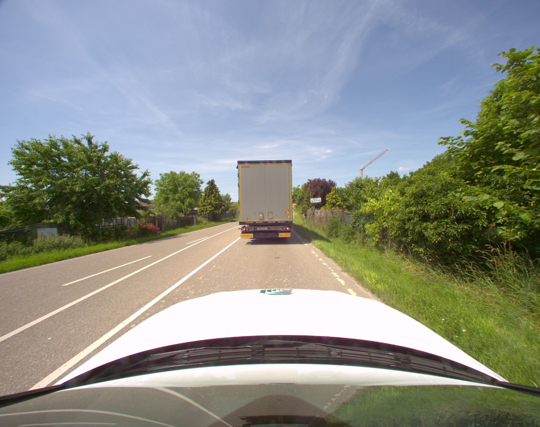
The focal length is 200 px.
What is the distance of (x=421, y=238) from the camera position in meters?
4.84

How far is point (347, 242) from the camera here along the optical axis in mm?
9545

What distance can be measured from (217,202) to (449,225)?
3379cm

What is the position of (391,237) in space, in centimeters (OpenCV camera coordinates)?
(383, 80, 656)

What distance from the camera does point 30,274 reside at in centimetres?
605

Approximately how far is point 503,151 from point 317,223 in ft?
44.1

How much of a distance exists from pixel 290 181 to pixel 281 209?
134cm

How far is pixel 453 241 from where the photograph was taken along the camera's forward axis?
13.6 ft

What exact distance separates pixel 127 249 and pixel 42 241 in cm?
362

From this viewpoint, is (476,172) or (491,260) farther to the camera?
(476,172)

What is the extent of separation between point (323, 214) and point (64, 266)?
1343 centimetres

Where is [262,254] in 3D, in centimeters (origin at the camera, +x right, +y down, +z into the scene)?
(-42, 151, 742)

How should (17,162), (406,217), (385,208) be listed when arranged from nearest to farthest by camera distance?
(406,217)
(385,208)
(17,162)

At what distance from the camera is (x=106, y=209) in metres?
12.7

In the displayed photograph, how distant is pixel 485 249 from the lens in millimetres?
4136

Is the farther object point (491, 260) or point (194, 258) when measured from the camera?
point (194, 258)

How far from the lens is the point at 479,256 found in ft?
14.1

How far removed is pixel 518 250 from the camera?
154 inches

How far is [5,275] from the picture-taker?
19.7 ft

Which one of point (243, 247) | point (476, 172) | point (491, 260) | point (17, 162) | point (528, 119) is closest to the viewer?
point (528, 119)

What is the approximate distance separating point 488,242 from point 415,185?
1739 millimetres

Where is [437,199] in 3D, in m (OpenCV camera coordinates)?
(3.35, -0.27, 4.13)

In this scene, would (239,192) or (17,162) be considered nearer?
(239,192)
